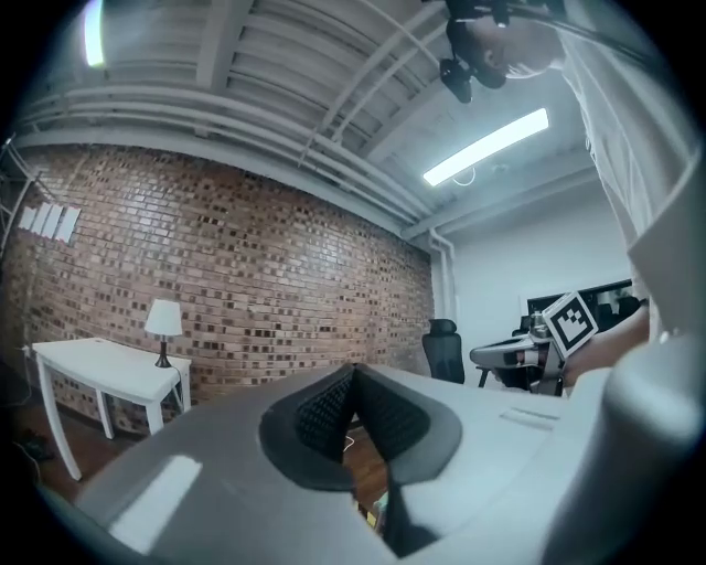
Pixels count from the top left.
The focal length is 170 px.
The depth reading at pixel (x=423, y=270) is 8.6ft.
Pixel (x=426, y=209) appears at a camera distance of 6.6ft.
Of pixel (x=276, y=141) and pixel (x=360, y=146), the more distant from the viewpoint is pixel (x=360, y=146).
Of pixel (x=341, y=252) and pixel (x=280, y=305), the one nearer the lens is pixel (x=280, y=305).
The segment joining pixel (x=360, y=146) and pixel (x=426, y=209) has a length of 3.8ft.
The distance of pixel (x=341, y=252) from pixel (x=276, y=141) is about 4.0ft.
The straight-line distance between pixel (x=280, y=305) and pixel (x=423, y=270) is 7.3ft.
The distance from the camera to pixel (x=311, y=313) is 4.6ft.
